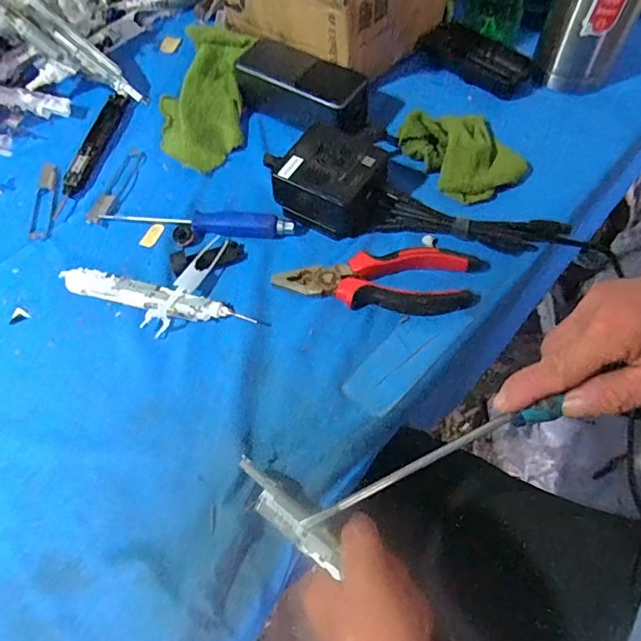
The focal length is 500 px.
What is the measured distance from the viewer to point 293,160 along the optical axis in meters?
0.418

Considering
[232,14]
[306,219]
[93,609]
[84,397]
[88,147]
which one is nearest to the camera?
[93,609]

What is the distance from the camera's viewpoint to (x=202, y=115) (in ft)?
1.649

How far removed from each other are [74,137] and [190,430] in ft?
1.147

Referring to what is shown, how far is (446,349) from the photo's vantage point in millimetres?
380

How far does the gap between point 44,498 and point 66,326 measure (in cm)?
13.6

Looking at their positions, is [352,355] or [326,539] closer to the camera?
[326,539]

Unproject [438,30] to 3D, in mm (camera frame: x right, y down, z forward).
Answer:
(127, -311, 535)

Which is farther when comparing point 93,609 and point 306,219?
point 306,219

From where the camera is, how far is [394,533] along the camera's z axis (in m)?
0.498

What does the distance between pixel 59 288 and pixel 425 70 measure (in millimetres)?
425

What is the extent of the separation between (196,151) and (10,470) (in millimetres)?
319

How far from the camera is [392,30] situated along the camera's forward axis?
0.498 meters

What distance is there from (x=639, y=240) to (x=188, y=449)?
33.48 inches

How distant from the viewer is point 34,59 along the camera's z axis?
0.545 metres

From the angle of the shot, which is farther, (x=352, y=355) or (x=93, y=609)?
(x=352, y=355)

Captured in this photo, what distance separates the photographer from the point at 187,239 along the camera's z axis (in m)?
0.442

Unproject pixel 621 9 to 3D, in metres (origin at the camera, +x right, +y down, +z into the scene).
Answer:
(0.258, -0.267, 0.427)

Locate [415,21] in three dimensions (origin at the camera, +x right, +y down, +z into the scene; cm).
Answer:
(9.8, -30.8, 51.4)

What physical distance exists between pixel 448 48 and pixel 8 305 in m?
0.503

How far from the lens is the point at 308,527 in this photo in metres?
0.310

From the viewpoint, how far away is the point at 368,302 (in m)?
0.397

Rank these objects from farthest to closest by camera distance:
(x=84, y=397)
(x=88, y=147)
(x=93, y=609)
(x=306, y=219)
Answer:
(x=88, y=147) > (x=306, y=219) > (x=84, y=397) > (x=93, y=609)
